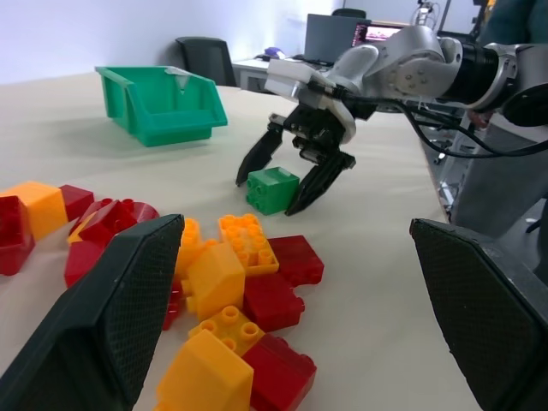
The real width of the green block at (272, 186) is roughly forty-seven millimetres.
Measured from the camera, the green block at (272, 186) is three hundred thirteen millimetres away.
